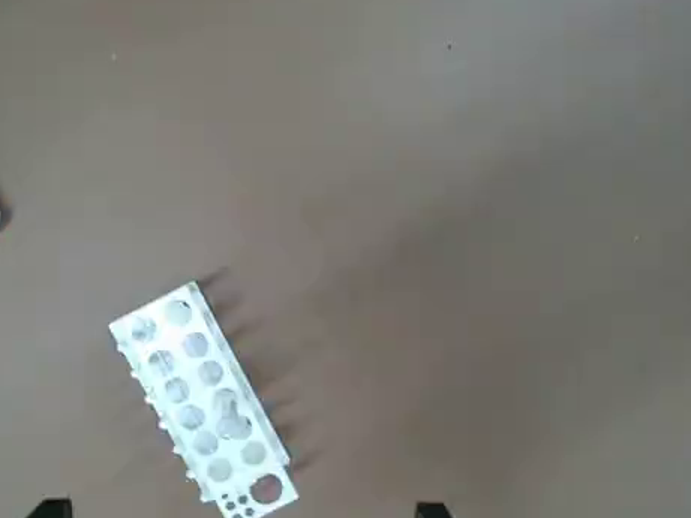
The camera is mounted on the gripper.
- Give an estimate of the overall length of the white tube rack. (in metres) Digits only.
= 0.221
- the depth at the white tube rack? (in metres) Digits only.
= 0.521
